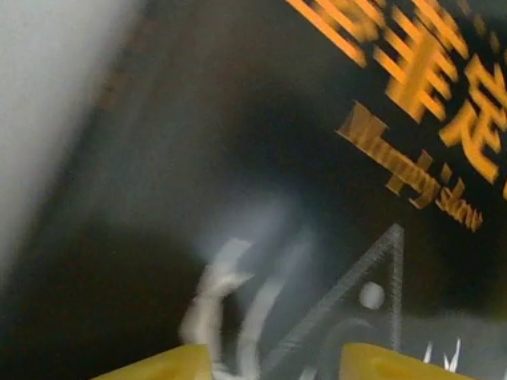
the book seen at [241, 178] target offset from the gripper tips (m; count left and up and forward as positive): 0.007, 0.026, 0.023
